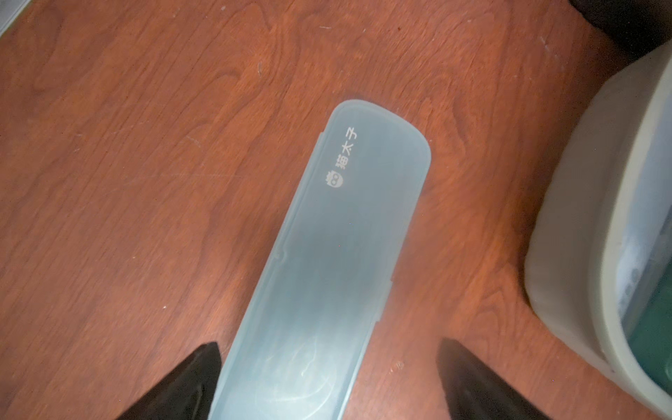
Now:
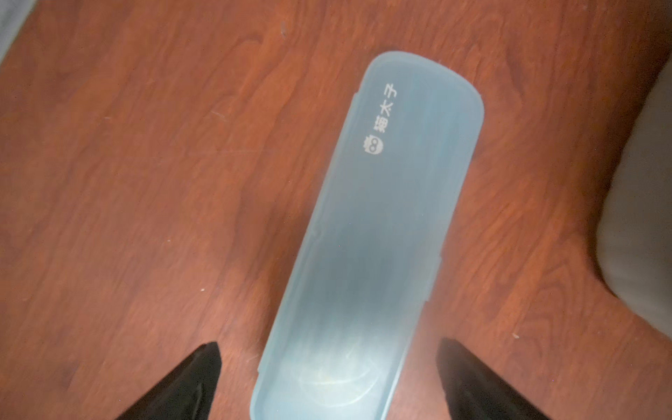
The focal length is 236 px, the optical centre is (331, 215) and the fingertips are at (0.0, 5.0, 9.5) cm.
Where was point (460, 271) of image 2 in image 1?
[410, 294]
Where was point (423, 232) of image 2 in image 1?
[376, 259]
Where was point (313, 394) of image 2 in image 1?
[267, 411]
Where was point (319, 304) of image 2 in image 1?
[279, 322]
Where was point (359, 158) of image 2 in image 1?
[322, 190]
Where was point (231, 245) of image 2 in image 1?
[197, 264]
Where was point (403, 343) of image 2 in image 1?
[355, 361]
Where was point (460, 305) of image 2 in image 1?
[410, 326]
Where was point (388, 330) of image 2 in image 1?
[342, 348]
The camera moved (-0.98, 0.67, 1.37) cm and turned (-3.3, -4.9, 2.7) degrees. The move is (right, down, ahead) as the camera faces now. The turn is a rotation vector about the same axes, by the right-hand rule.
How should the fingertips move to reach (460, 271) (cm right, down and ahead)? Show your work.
Match in image 1: (410, 294)
Lens distortion: small
Corrected for the turn = (410, 294) rotated by (3.3, 4.9, -2.7) degrees = (435, 277)
Disparity in x = 435 - 460 = -25 px
Pixels from centre = 435 - 331 = 104 px
Depth = (focal length × move right - pixels from centre × move ahead) / disparity = (236 × (-0.98) - 104 × 1.37) / (-25) = (-231.28 - 142.48) / (-25) = -373.76 / (-25) = 15.0 cm
Right of the camera ≈ 8.3 cm
Down from the camera ≈ 3.3 cm
Offset = (right, down, depth) - fingertips = (8.3, 3.3, 15.0) - (0.0, 5.0, 9.5) = (8.3, -1.7, 5.5) cm
Is that point where the fingertips would close? no
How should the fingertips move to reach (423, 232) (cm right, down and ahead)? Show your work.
Match in image 1: (376, 259)
Lens distortion: small
Corrected for the turn = (376, 259) rotated by (3.3, 4.9, -2.7) degrees = (399, 243)
Disparity in x = 399 - 423 = -24 px
Pixels from centre = 399 - 331 = 68 px
Depth = (focal length × move right - pixels from centre × move ahead) / disparity = (236 × (-0.98) - 68 × 1.37) / (-24) = (-231.28 - 93.16) / (-24) = -324.44 / (-24) = 13.5 cm
Right of the camera = (x - centre x) × depth / focal length = (423 - 331) × 13.5 / 236 = 5.3 cm
Down from the camera = (y - centre y) × depth / focal length = (232 - 215) × 13.5 / 236 = 1.0 cm
Offset = (right, down, depth) - fingertips = (5.3, 1.0, 13.5) - (0.0, 5.0, 9.5) = (5.3, -4.0, 4.0) cm
Is that point where the fingertips would close? no
